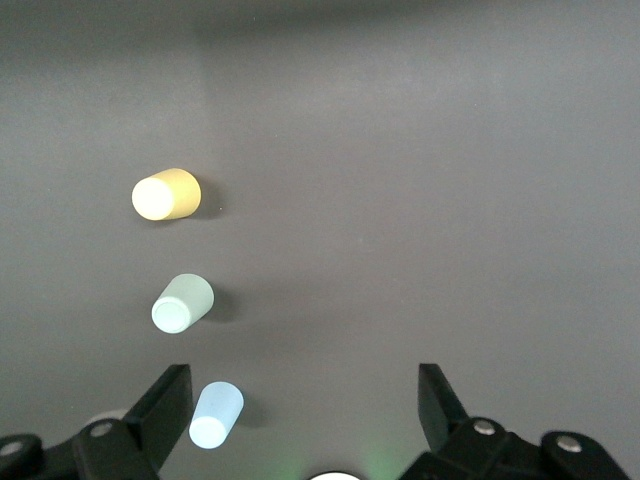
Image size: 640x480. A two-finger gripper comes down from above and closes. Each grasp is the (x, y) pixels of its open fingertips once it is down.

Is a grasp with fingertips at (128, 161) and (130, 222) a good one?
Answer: No

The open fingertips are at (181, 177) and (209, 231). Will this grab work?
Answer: No

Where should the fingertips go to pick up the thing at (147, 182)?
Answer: [[156, 167], [174, 225]]

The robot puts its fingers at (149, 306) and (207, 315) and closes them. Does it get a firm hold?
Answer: Yes

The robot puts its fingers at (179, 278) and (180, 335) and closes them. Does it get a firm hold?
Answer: Yes

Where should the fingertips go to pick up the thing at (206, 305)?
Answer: [[161, 282], [192, 333]]

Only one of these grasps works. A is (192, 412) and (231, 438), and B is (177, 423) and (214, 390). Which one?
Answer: A

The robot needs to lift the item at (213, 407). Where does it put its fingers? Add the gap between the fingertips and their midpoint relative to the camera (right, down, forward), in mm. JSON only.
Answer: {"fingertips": [[192, 412], [237, 428]], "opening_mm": 75, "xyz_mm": [-170, 283, 609]}

